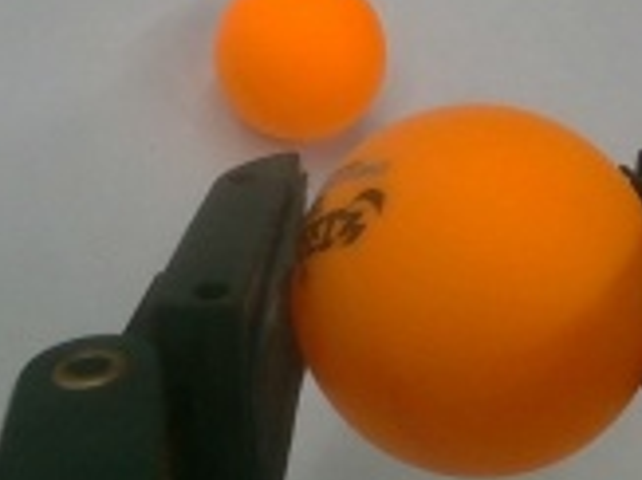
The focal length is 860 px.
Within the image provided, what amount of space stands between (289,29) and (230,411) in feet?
0.411

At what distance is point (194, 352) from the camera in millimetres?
71

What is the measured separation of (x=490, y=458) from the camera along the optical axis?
0.253ft

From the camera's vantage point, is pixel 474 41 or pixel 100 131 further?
pixel 474 41

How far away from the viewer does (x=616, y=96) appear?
0.799 ft

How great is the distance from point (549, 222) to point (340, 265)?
0.058ft

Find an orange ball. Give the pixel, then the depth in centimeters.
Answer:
(470, 289), 6.8 centimeters

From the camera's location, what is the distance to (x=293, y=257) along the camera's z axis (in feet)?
0.274

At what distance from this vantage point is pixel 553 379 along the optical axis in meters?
0.070

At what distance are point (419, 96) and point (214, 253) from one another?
0.158m

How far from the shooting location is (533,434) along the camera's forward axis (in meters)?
0.074

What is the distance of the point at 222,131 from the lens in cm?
20.8

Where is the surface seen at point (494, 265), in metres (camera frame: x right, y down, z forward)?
(0.014, 0.002, 0.067)

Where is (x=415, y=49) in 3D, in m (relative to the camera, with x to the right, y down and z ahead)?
(0.026, -0.053, 0.233)

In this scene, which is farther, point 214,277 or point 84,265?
point 84,265

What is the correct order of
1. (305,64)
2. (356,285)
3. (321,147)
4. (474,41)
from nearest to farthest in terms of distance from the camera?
(356,285), (305,64), (321,147), (474,41)

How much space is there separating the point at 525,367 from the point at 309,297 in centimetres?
2.0

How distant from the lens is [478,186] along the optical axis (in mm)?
69
